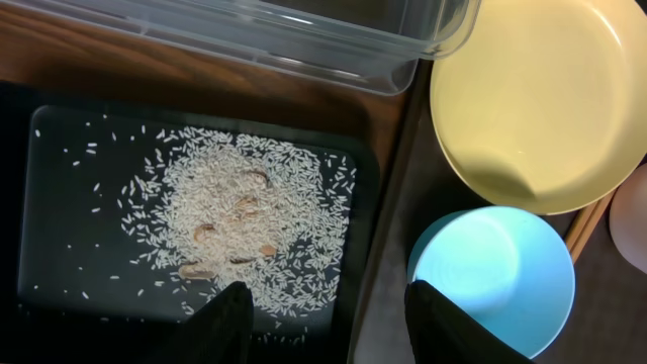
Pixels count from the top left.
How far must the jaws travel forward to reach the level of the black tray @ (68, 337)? Approx. 10.5 cm.
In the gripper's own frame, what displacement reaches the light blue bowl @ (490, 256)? It's 13.8 cm to the right, 10.3 cm down and 14.7 cm forward in the gripper's frame.
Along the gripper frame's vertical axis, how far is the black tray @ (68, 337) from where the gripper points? In gripper coordinates, the vertical correction needed to align with the black tray @ (68, 337) is 15.0 cm down.
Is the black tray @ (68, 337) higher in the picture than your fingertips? No.
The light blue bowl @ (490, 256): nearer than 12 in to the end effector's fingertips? Yes
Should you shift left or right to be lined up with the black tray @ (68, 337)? Left, no doubt.
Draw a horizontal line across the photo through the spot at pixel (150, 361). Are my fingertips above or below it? In the photo, the fingertips are above the spot at pixel (150, 361).
